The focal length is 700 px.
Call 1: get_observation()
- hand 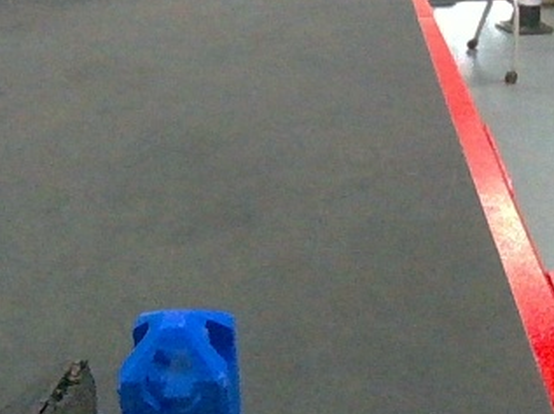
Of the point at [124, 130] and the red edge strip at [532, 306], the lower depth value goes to the red edge strip at [532, 306].
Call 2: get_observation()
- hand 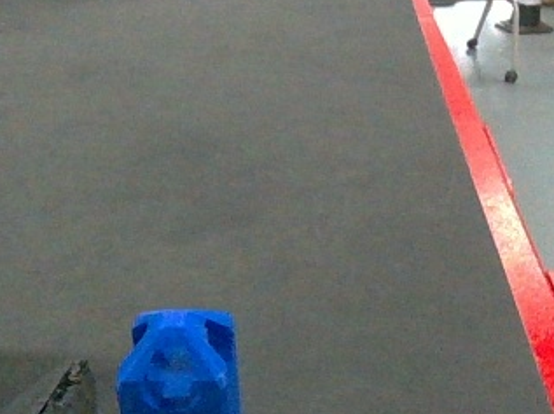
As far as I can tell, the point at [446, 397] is 385mm from the camera.
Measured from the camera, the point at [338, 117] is 768mm away.
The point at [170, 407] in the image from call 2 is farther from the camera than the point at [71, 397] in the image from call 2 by 202mm.
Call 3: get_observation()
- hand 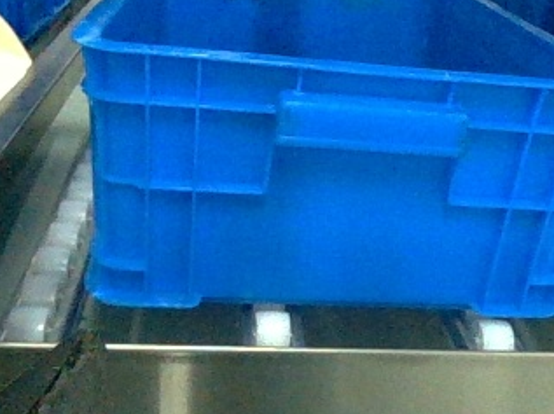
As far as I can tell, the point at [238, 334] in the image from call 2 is 439mm from the camera.
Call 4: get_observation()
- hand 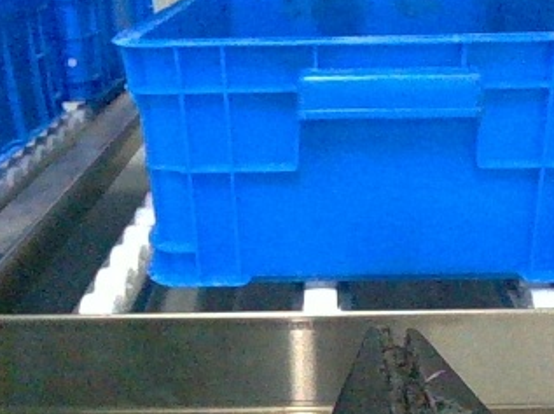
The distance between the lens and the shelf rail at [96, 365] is 437mm.
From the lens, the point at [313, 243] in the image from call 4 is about 462mm away.
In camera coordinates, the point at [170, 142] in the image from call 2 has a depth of 712mm.
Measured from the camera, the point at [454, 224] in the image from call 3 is 433mm away.
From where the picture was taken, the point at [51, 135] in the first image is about 726mm away.
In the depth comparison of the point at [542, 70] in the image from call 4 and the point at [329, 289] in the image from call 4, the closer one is the point at [542, 70] in the image from call 4.
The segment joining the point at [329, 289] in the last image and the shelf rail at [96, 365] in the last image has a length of 158mm.
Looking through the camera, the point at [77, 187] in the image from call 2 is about 625mm away.
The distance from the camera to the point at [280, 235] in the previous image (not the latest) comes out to 428mm.
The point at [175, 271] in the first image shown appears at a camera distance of 503mm.
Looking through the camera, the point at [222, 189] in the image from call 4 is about 447mm away.
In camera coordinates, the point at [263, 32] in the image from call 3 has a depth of 802mm.
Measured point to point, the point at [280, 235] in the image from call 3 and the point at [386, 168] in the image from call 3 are 76mm apart.
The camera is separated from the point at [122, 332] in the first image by 443mm.
